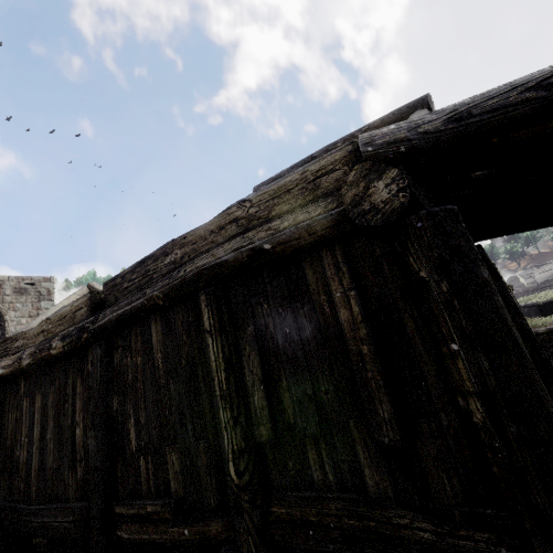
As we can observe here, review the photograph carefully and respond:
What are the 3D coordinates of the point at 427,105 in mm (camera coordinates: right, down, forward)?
(3111, -3515, 6954)

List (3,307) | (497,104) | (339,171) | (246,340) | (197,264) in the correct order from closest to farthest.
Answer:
1. (497,104)
2. (339,171)
3. (246,340)
4. (197,264)
5. (3,307)

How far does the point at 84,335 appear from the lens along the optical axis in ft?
17.9

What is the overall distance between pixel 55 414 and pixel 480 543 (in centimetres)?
600

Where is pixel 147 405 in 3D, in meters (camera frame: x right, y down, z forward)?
(-1.57, 1.57, 4.47)

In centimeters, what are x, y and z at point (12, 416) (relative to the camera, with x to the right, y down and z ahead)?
(-476, 252, 676)

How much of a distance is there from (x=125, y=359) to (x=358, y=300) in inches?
138

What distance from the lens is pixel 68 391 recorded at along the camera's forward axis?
5727 mm

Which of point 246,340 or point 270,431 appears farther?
point 246,340

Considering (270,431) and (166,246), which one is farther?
(166,246)

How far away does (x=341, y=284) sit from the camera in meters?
3.02

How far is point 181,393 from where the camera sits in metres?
4.16

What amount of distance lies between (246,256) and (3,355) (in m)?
6.50

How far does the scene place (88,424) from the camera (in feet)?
17.0

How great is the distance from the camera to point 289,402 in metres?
3.29

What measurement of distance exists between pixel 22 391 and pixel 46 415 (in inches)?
44.0

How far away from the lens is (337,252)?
3084 mm

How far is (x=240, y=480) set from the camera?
339cm

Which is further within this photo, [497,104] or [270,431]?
[270,431]

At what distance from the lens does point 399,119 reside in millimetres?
7339

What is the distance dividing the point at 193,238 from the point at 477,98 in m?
3.19

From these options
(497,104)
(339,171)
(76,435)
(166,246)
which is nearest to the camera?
(497,104)

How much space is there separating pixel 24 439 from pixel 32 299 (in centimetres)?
1712
